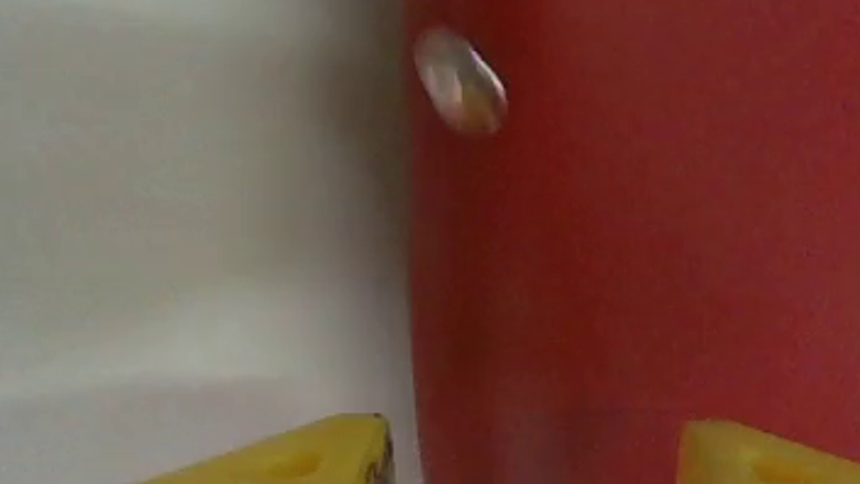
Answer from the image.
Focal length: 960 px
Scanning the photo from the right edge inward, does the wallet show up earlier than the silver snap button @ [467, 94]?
yes

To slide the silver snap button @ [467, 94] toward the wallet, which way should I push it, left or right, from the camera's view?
right

